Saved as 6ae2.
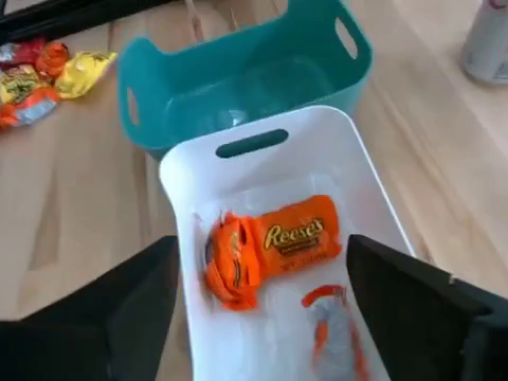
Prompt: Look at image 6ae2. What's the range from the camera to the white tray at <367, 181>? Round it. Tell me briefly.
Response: About 9in from the camera.

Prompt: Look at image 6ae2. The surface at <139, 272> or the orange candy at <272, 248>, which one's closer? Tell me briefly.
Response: Pretty sure it's the surface at <139, 272>.

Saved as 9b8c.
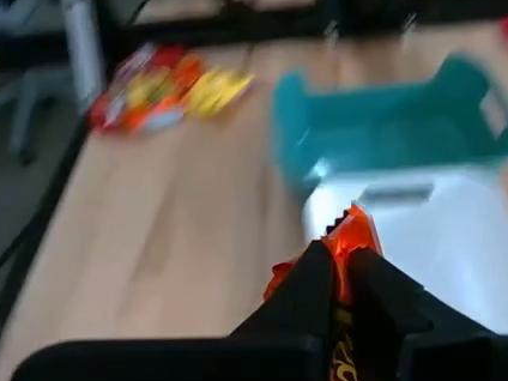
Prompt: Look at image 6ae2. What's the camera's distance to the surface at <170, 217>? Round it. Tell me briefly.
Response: Around 12in.

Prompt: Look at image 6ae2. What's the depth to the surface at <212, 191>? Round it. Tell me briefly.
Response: 12in from the camera.

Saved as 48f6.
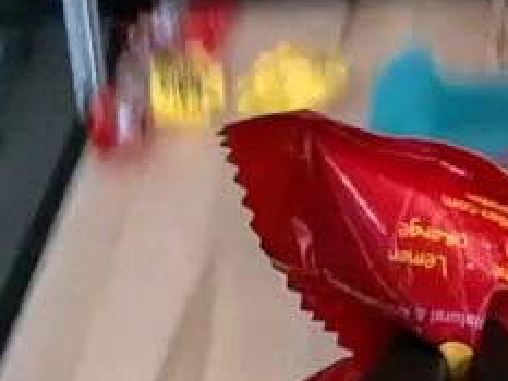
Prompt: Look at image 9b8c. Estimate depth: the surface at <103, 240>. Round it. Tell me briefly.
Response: I'd say 16in.

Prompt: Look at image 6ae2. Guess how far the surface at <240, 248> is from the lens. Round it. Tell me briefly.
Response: The depth is 10in.

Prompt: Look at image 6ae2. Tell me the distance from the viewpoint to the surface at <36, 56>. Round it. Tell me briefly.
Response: 17in.

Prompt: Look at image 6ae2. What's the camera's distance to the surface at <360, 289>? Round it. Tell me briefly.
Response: It's about 4in away.

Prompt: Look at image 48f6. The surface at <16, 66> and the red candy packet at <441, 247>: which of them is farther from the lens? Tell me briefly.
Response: The surface at <16, 66>.

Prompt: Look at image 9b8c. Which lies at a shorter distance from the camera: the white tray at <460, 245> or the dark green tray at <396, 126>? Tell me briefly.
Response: The white tray is the nearer one.

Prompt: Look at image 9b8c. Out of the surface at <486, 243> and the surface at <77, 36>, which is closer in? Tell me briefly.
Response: The surface at <486, 243> is closer.

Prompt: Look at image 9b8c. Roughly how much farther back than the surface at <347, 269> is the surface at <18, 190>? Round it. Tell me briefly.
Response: Around 65in deeper.

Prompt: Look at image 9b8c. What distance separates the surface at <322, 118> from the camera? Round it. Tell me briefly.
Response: It's 17in away.

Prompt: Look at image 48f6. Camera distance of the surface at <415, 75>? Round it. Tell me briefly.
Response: Around 16in.

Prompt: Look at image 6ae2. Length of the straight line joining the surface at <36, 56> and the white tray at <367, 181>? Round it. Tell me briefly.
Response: Approximately 18in.

